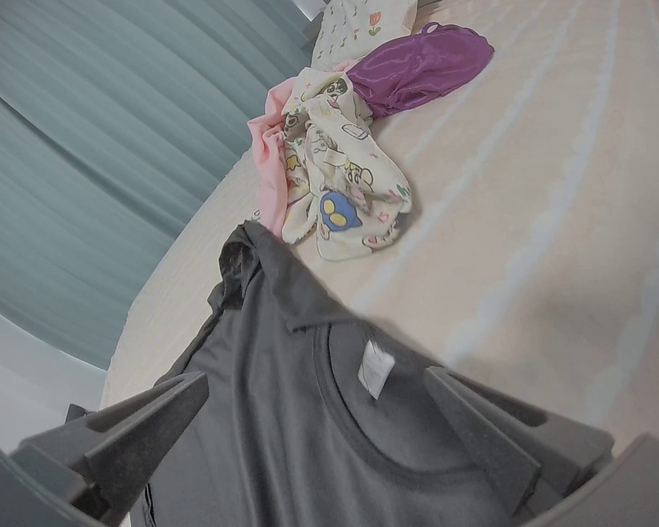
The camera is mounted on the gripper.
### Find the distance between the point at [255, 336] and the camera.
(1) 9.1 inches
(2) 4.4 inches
1

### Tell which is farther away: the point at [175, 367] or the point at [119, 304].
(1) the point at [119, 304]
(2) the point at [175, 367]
1

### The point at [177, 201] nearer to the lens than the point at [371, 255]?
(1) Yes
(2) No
2

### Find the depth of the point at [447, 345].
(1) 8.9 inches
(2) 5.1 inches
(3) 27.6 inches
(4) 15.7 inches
2

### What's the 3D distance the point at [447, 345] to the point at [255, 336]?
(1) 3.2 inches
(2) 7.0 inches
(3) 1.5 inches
2

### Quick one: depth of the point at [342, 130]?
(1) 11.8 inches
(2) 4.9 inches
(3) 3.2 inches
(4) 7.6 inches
4

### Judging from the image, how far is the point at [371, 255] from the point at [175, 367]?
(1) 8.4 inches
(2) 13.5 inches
2

